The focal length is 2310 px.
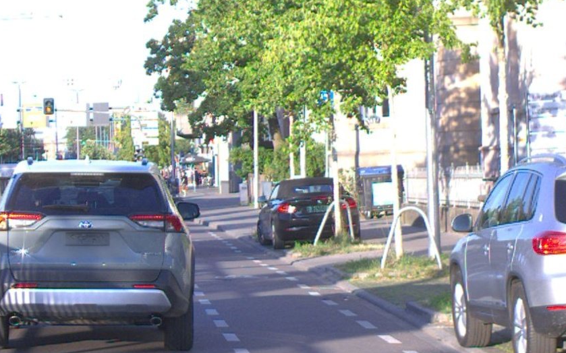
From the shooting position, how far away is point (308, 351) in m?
20.3

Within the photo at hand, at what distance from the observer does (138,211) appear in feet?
61.6

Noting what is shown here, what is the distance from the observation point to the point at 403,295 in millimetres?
28669

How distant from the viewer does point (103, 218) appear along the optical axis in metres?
18.7

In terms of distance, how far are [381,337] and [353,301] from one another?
20.6ft

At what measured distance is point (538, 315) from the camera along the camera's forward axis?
18.0 m

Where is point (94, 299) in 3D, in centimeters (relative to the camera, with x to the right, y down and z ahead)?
(-152, 98, 1858)

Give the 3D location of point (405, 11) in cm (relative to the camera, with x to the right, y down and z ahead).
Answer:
(176, -234, 3328)

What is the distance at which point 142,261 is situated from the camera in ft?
61.3

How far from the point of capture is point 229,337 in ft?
71.4

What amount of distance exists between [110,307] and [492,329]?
12.1 feet

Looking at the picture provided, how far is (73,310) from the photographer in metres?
18.6

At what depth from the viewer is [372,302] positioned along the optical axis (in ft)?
91.9

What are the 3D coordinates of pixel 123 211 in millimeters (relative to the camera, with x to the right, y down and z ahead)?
(-1297, 278, 18721)

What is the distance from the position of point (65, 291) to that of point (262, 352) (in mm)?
2212

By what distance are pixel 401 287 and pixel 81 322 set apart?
466 inches
